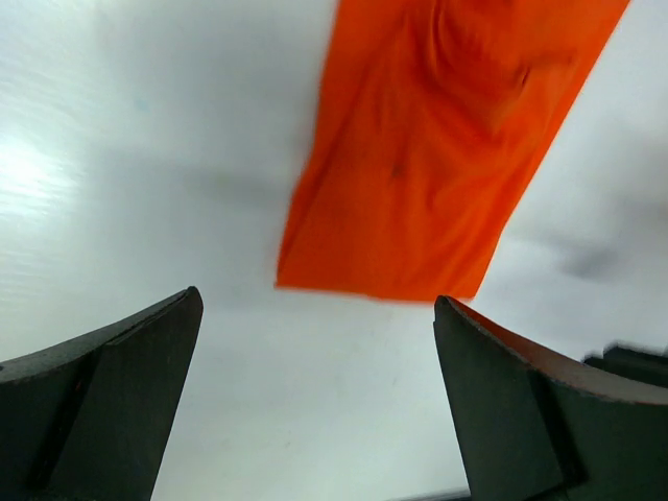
- Estimate the distance that separates the spot at [413, 116] and the spot at [379, 261]. Measure in millimetres. No need to be exact. Digits only.
= 101
- How far into the scene is the spot at [379, 261], counting from the camera in millimetres? No need to be exact. Digits only.
= 295
- Tell me which of the spot at [290, 267] and the spot at [247, 136] is more distant from the lens.
= spot at [290, 267]
- In the actual world, the spot at [247, 136] is how far from the spot at [427, 462] in millimetres? No need to be exact. Digits only.
= 420
- is the spot at [307, 300] further away than 590 millimeters from cam
Yes or no?
= No
- How far does the camera sit from the spot at [427, 462] in millimetres? No need to be exact. Digits only.
= 468
